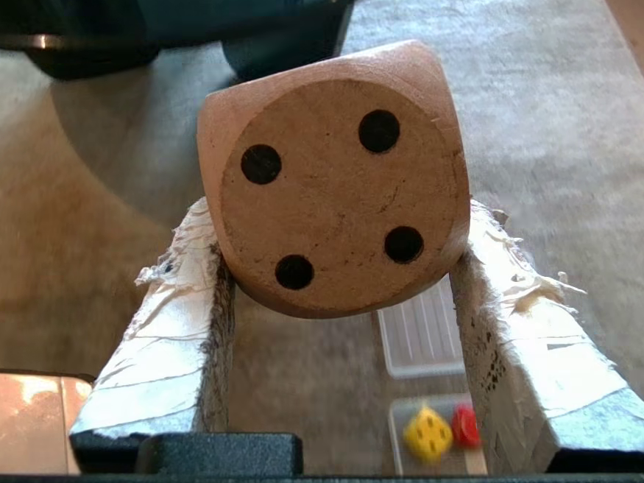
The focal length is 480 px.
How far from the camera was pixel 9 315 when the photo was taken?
741mm

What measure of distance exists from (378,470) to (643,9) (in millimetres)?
1179

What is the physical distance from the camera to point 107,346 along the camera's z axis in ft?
2.384

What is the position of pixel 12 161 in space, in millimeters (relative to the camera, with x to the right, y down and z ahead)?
(-585, -151, 865)

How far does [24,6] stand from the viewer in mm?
426

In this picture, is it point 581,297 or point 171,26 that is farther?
point 581,297

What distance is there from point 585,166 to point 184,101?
31.01 inches

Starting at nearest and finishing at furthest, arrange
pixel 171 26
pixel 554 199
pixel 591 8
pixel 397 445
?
1. pixel 171 26
2. pixel 397 445
3. pixel 554 199
4. pixel 591 8

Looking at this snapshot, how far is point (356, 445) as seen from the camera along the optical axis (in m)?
0.685

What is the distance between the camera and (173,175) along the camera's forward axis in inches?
34.03

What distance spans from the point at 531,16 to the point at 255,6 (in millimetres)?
894

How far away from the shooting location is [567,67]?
1025 mm

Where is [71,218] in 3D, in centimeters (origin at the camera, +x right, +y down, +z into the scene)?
(-44.4, -4.1, 81.9)

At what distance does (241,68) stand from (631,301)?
819 millimetres

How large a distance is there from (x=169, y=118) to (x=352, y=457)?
2.267ft

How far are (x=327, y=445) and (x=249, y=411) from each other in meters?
0.122

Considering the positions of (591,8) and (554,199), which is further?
(591,8)

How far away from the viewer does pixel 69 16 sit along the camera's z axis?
16.59 inches

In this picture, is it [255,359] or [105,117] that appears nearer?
[255,359]

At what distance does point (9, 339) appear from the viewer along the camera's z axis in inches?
28.57

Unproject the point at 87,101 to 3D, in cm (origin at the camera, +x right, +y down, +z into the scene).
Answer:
(-47.4, -28.1, 93.3)

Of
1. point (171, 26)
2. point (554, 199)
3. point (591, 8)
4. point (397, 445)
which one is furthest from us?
point (591, 8)

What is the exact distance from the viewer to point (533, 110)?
38.13 inches
